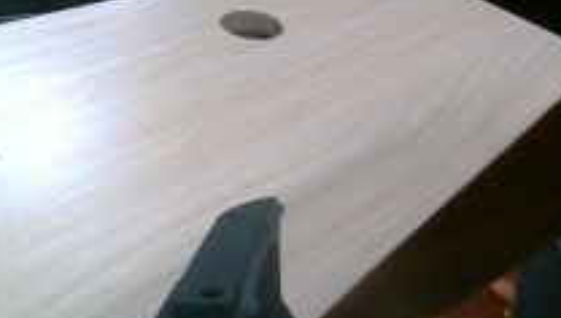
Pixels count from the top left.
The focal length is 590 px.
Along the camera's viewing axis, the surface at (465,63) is 19 in out.
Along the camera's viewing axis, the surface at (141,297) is 10 in out.
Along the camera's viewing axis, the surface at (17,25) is 17 in out.
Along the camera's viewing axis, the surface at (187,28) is 18 in out.
